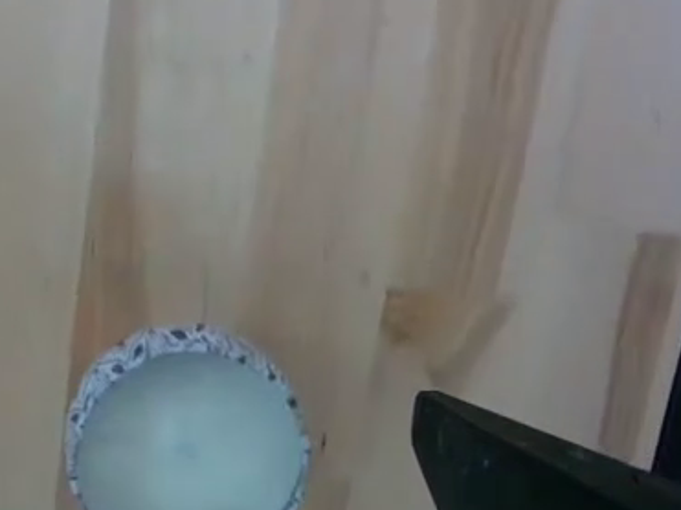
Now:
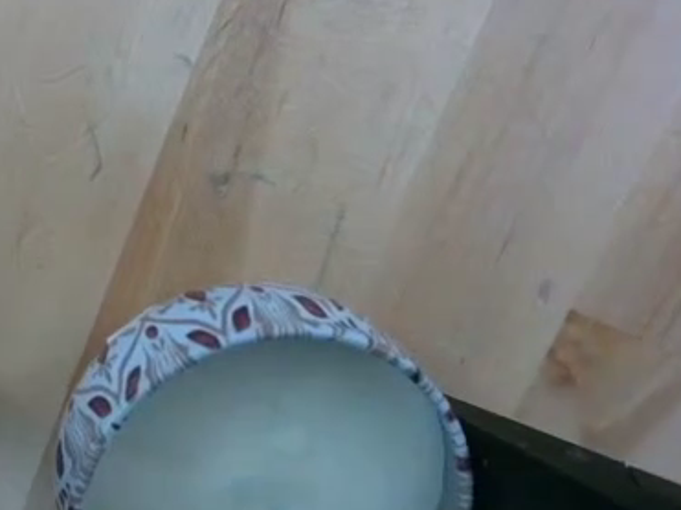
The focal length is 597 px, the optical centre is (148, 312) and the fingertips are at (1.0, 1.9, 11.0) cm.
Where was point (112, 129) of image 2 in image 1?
[51, 260]
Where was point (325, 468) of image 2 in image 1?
[210, 425]
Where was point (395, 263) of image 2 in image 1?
[252, 284]
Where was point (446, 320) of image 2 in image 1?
[300, 315]
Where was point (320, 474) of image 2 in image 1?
[208, 429]
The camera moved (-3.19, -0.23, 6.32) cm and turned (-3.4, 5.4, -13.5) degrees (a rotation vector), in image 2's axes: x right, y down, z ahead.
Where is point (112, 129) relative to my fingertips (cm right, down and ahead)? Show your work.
Match in image 1: (51, 260)
Lens distortion: small
Without the rotation = (51, 260) rotated by (3.4, -5.4, 13.5) degrees = (11, 194)
Shift in x = 11 - 112 = -101 px
Pixels from centre = 11 - 148 = -137 px
Depth = (focal length * move right - pixels from centre * move ahead) / shift = (597 * (-3.19) - (-137) * 6.32) / (-101) = (-1904.43 - (-865.84)) / (-101) = -1038.59 / (-101) = 10.3 cm
Right of the camera = (x - centre x) * depth / focal length = (112 - 148) * 10.3 / 597 = -0.6 cm
Down from the camera = (y - centre y) * depth / focal length = (129 - 312) * 10.3 / 597 = -3.2 cm
Offset = (right, down, depth) - fingertips = (-0.6, -3.2, 10.3) - (1.0, 1.9, 11.0) = (-1.6, -5.1, -0.7) cm
Would closing now pinch that exact spot? no
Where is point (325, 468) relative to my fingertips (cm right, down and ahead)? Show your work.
Match in image 1: (210, 425)
Lens distortion: small
Without the rotation = (210, 425) rotated by (3.4, -5.4, 13.5) degrees = (130, 393)
Shift in x = 130 - 325 = -195 px
Pixels from centre = 130 - 148 = -18 px
Depth = (focal length * move right - pixels from centre * move ahead) / shift = (597 * (-3.19) - (-18) * 6.32) / (-195) = (-1904.43 - (-113.76)) / (-195) = -1790.67 / (-195) = 9.2 cm
Right of the camera = (x - centre x) * depth / focal length = (325 - 148) * 9.2 / 597 = 2.7 cm
Down from the camera = (y - centre y) * depth / focal length = (468 - 312) * 9.2 / 597 = 2.4 cm
Offset = (right, down, depth) - fingertips = (2.7, 2.4, 9.2) - (1.0, 1.9, 11.0) = (1.7, 0.5, -1.8) cm
Would closing now pinch that exact spot? yes
